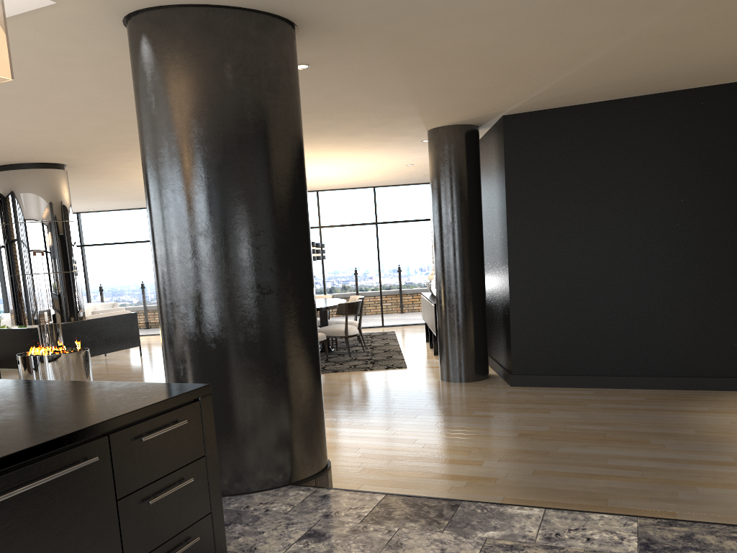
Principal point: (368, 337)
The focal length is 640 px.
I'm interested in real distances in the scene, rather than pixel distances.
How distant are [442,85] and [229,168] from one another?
2.42 metres

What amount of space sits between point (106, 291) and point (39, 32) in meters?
11.2

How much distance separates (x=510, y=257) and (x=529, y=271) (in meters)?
0.24

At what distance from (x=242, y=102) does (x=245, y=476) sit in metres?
1.96

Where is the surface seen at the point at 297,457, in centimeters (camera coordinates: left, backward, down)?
(40, -357, 68)

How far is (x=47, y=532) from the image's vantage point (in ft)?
5.11

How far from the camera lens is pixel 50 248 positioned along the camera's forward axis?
7.36m

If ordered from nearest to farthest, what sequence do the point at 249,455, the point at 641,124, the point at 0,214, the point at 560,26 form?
the point at 249,455
the point at 560,26
the point at 641,124
the point at 0,214

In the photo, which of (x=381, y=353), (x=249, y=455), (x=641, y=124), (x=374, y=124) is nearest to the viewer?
(x=249, y=455)

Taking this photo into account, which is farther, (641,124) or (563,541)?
(641,124)

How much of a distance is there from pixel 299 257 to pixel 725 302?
428 centimetres

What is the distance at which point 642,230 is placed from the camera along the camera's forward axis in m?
5.95

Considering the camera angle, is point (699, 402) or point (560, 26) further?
point (699, 402)

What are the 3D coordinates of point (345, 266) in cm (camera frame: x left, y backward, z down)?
(46, -1247, -140)

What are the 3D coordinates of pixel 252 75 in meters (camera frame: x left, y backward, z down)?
(0.59, -3.26, -1.34)

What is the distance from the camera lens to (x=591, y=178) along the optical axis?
6.06m

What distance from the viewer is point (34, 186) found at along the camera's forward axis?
7.25m

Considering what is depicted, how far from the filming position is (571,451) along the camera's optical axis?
4480 mm

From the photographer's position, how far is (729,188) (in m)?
5.63

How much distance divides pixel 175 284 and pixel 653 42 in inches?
137

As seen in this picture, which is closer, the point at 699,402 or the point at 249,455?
the point at 249,455

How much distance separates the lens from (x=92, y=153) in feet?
22.5

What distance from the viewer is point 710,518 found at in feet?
10.8
